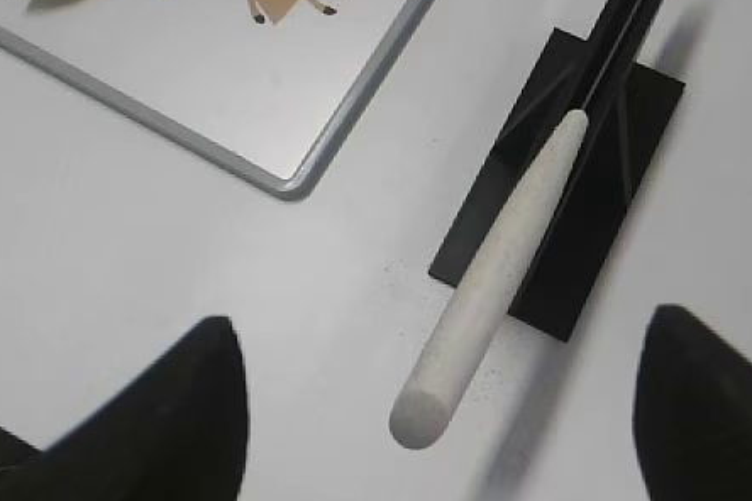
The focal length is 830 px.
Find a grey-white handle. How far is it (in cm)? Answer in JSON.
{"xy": [446, 366], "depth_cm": 26.2}
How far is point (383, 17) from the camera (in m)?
0.46
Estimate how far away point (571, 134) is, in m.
0.30
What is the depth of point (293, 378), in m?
0.41
